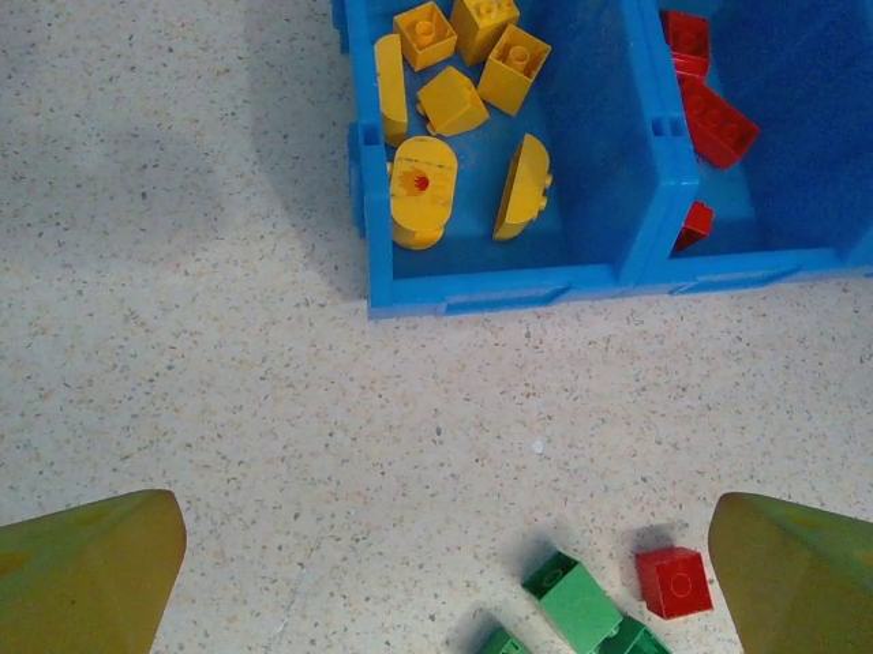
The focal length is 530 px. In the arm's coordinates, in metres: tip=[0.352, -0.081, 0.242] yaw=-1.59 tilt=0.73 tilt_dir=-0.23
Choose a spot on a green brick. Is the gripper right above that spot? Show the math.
Green brick: pixel (577, 606)
Where the gripper would land: (373, 476)
Gap right in the picture ≈ 0.111 m
Gap up in the picture ≈ -0.067 m
Picture right, in the arm's axes = (cos(yaw), sin(yaw)) = (cos(-1.59), sin(-1.59)) = (-0.019, -1.000)
Picture up, in the arm's axes = (-sin(yaw), cos(yaw)) = (1.000, -0.019)
Move = gap right × picture right + gap up × picture up = 0.111 × (-0.019, -1.000) + (-0.067) × (1.000, -0.019) = (-0.069, -0.110) m
New position = tip + move = (0.352, -0.081) + (-0.069, -0.110) = (0.283, -0.191) m
Distance to move = √((-0.069)² + (-0.110)²) = 0.130 m
Lined up (within 0.02 m)? 0.130 ≥ 0.02, so no
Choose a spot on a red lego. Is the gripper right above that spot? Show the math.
Red lego: pixel (671, 572)
Where the gripper would land: (373, 476)
Gap right in the picture ≈ 0.173 m
Gap up in the picture ≈ -0.054 m
Picture right, in the arm's axes = (cos(yaw), sin(yaw)) = (cos(-1.59), sin(-1.59)) = (-0.019, -1.000)
Picture up, in the arm's axes = (-sin(yaw), cos(yaw)) = (1.000, -0.019)
Move = gap right × picture right + gap up × picture up = 0.173 × (-0.019, -1.000) + (-0.054) × (1.000, -0.019) = (-0.057, -0.172) m
New position = tip + move = (0.352, -0.081) + (-0.057, -0.172) = (0.295, -0.253) m
Distance to move = √((-0.057)² + (-0.172)²) = 0.181 m
Lined up (within 0.02 m)? 0.181 ≥ 0.02, so no
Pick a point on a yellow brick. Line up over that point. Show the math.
Yellow brick: pixel (516, 60)
Where the gripper would land: (373, 476)
Gap right in the picture ≈ 0.079 m
Gap up in the picture ≈ 0.262 m
Picture right, in the arm's axes = (cos(yaw), sin(yaw)) = (cos(-1.59), sin(-1.59)) = (-0.019, -1.000)
Picture up, in the arm's axes = (-sin(yaw), cos(yaw)) = (1.000, -0.019)
Move = gap right × picture right + gap up × picture up = 0.079 × (-0.019, -1.000) + 0.262 × (1.000, -0.019) = (0.260, -0.084) m
New position = tip + move = (0.352, -0.081) + (0.260, -0.084) = (0.612, -0.165) m
Distance to move = √(0.260² + (-0.084)²) = 0.273 m
Lined up already (within 0.02 m)? 0.273 ≥ 0.02, so no
